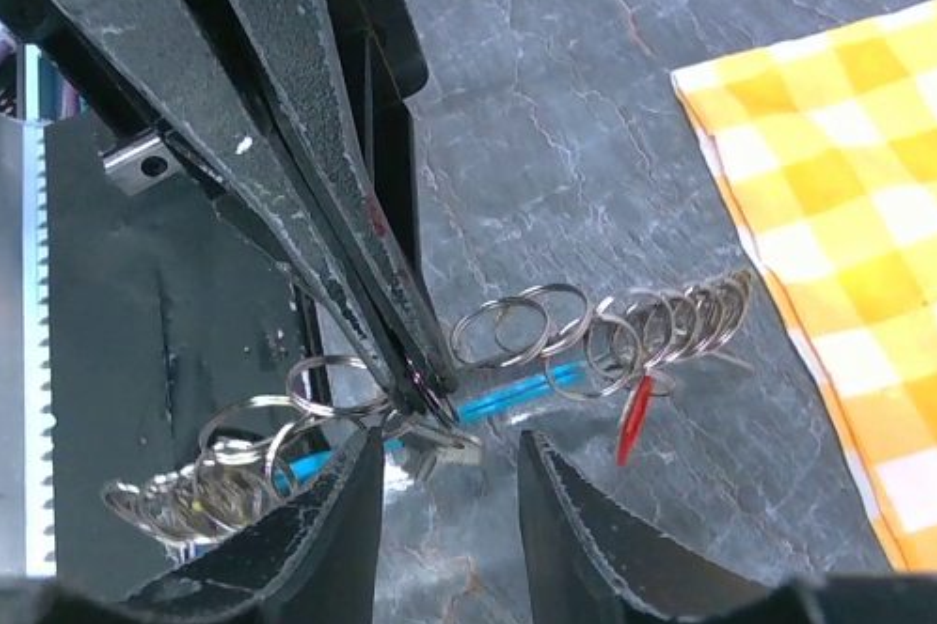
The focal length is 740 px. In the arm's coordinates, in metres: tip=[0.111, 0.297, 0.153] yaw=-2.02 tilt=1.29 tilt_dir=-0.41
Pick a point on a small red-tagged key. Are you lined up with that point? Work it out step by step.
Small red-tagged key: at (635, 403)
Spot straight below the gripper: (500, 555)
Error right in the picture: about 0.054 m
Error up in the picture: about 0.055 m
Picture right, in the arm's axes = (cos(yaw), sin(yaw)) = (cos(-2.02), sin(-2.02)) = (-0.434, -0.901)
Picture up, in the arm's axes = (-sin(yaw), cos(yaw)) = (0.901, -0.434)
Move = error right * picture right + error up * picture up = 0.054 * (-0.434, -0.901) + 0.055 * (0.901, -0.434) = (0.026, -0.073) m
Target = tip + move = (0.111, 0.297) + (0.026, -0.073) = (0.137, 0.224) m
Distance to move = sqrt(0.026^2 + (-0.073)^2) = 0.077 m
Lined up (within 0.02 m)? 0.077 >= 0.02, so no
